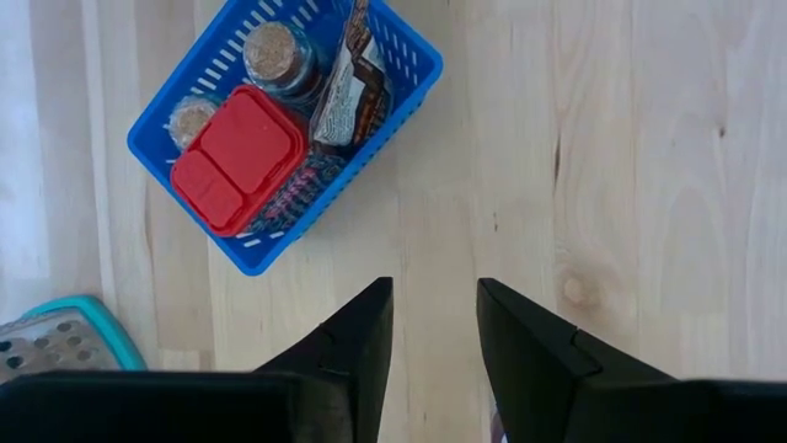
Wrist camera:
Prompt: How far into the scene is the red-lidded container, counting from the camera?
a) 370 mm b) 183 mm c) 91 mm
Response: b) 183 mm

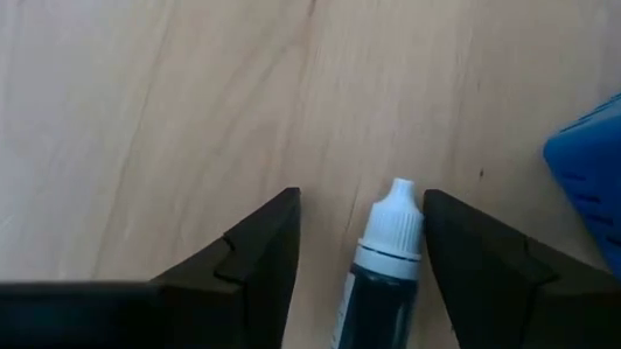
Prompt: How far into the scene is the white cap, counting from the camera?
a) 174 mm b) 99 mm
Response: b) 99 mm

